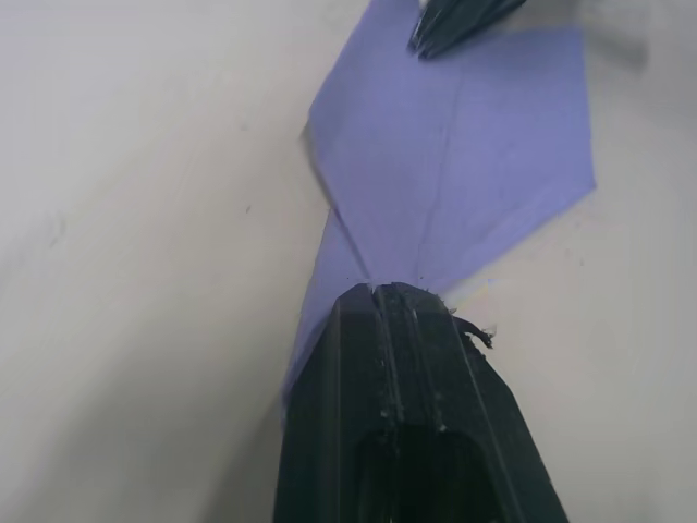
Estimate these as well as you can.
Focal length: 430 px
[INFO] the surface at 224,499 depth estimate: 7.6cm.
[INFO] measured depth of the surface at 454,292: 10.6cm.
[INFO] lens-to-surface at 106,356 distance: 8.5cm.
